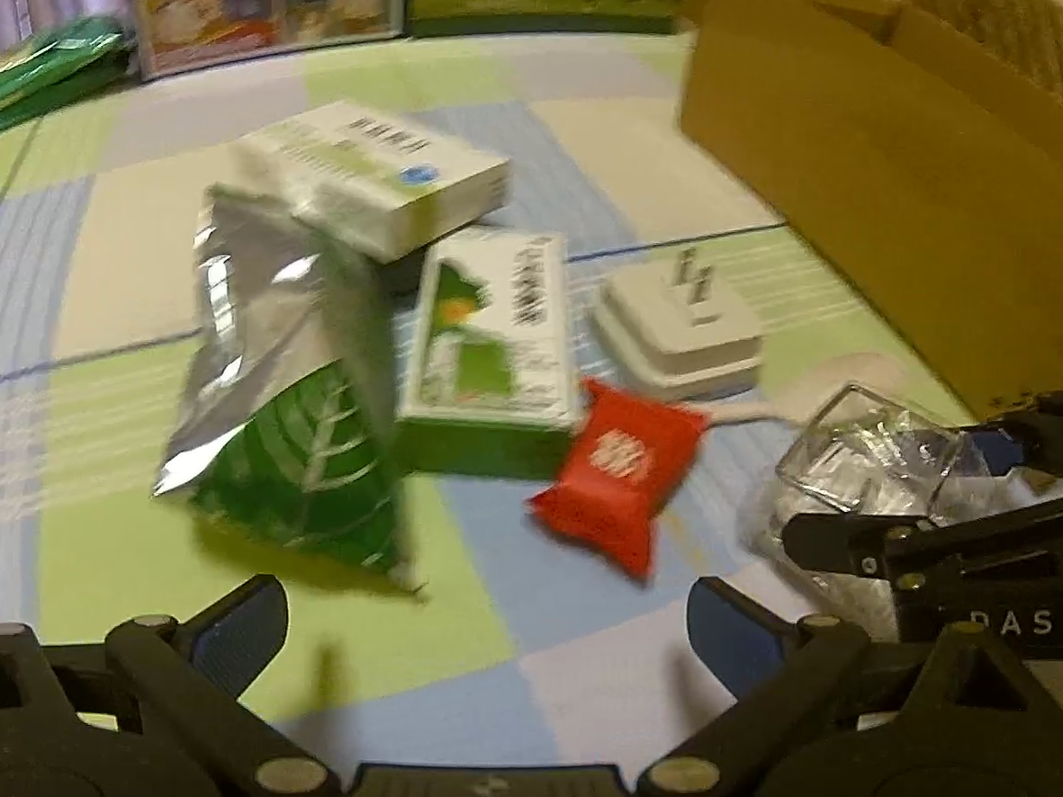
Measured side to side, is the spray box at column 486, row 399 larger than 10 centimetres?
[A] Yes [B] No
[B]
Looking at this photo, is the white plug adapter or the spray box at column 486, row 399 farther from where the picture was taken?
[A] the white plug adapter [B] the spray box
[A]
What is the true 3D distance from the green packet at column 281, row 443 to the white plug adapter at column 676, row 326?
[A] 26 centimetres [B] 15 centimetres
[B]
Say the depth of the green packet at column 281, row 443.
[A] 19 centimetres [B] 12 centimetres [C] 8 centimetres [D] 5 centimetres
[A]
